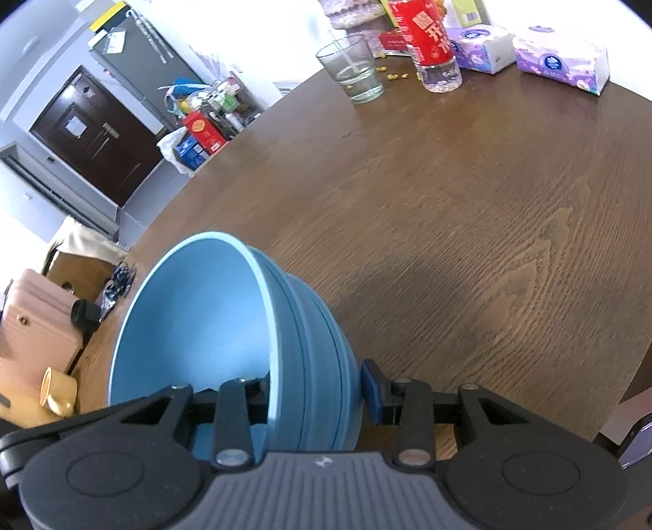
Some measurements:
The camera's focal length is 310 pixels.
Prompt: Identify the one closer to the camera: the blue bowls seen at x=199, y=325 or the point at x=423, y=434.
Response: the point at x=423, y=434

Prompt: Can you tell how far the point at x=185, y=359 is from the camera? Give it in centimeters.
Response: 16.9 centimeters

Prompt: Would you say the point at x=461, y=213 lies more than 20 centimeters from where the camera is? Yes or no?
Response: yes

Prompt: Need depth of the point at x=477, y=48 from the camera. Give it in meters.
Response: 0.329 meters

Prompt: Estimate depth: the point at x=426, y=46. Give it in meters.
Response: 0.324 meters

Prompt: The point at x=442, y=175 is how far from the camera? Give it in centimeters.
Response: 30.0 centimeters

